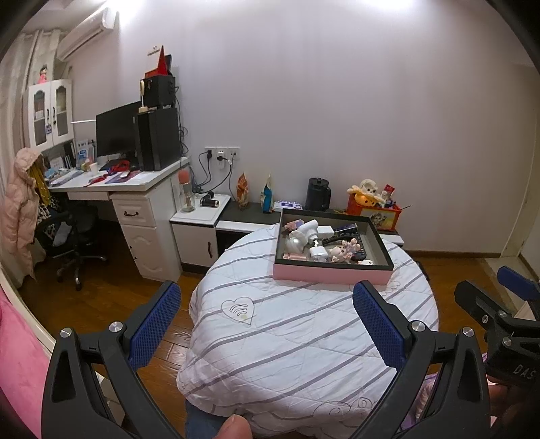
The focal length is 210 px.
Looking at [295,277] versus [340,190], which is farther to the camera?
[340,190]

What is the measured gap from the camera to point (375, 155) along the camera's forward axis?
1.219 meters

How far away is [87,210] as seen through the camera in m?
1.264

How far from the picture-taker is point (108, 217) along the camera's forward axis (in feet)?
5.939

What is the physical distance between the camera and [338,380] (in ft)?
0.815

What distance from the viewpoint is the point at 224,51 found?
98.3 centimetres

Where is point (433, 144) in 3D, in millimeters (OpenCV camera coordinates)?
(1243, -577, 1081)

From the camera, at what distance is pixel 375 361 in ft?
0.875

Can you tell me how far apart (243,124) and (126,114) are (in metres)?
0.868

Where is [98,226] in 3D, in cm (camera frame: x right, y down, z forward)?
(-138.3, 3.6, 132.3)

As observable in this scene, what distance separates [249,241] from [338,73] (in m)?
1.173

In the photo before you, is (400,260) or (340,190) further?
(340,190)

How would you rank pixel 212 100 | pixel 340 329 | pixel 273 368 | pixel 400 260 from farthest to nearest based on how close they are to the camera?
pixel 212 100 > pixel 400 260 > pixel 340 329 > pixel 273 368

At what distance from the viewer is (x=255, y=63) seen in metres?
1.020

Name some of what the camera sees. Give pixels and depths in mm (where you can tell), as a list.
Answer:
- white striped quilt (304, 331): 339 mm
- office chair (68, 236)

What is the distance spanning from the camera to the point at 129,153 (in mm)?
1290

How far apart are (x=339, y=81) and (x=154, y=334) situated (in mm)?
1416

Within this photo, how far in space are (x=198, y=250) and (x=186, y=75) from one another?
3.953ft
